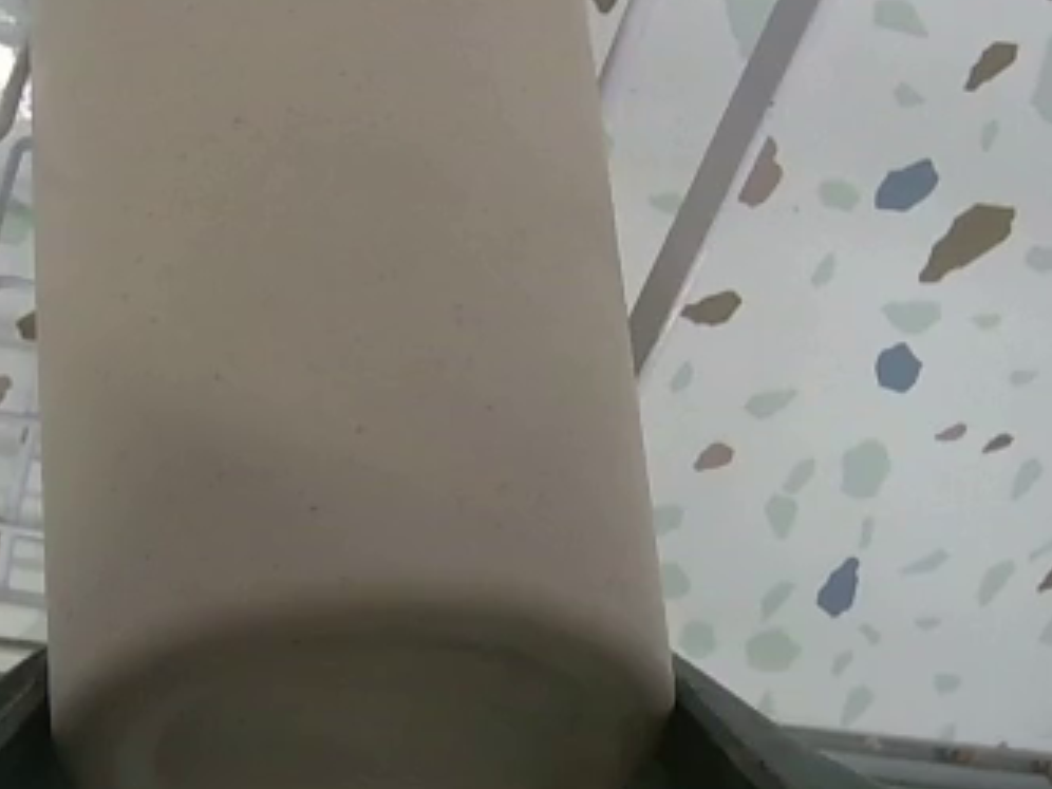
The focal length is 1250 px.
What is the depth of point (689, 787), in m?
0.117
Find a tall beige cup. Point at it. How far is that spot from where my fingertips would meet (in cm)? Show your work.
Where the fingertips would meet: pixel (361, 676), depth ≈ 14.9 cm
Tall beige cup: pixel (343, 318), depth ≈ 11.5 cm
Forward = object depth − fingertip depth = 11.5 − 14.9 = -3.4 cm
Right of the fingertips ≈ -0.1 cm
Down from the fingertips ≈ -3.7 cm
Straight-line distance = √(forward² + right² + down²) = √((-3.4)² + (-0.1)² + (-3.7)²) = 5.0 cm
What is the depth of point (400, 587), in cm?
10.9
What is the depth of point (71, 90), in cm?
13.3
